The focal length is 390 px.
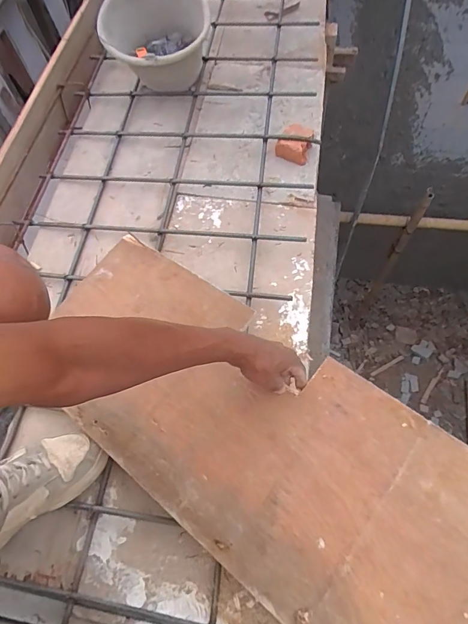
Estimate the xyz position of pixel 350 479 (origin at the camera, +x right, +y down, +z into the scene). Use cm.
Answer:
(15.4, 22.2, 51.7)

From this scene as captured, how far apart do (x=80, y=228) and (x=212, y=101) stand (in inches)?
19.63

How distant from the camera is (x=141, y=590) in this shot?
0.562m

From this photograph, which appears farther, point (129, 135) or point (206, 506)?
point (129, 135)

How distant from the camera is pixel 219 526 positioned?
20.55 inches

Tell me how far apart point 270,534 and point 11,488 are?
35.7 centimetres

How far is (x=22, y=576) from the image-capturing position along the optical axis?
573 millimetres

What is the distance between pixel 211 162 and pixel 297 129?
21.7 centimetres

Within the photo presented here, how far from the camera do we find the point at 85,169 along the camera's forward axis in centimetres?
95.4

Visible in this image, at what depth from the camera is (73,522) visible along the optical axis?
612 mm

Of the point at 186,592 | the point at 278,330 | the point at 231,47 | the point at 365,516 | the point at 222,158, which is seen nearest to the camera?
the point at 365,516

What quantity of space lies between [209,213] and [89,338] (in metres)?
0.616

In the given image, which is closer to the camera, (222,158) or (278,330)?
(278,330)

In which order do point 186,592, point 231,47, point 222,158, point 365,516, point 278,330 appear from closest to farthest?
1. point 365,516
2. point 186,592
3. point 278,330
4. point 222,158
5. point 231,47

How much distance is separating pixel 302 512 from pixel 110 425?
1.016 feet

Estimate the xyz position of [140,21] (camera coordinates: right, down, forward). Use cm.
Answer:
(-22.6, -69.9, 93.6)

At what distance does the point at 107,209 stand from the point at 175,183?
0.167m

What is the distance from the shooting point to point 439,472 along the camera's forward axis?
50.7 cm

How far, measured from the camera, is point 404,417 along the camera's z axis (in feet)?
1.783

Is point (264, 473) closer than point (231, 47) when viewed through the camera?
Yes

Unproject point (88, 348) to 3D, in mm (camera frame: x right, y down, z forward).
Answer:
(-120, 31, 322)

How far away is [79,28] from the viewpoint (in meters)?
1.006

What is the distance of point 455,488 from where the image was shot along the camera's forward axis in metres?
0.499
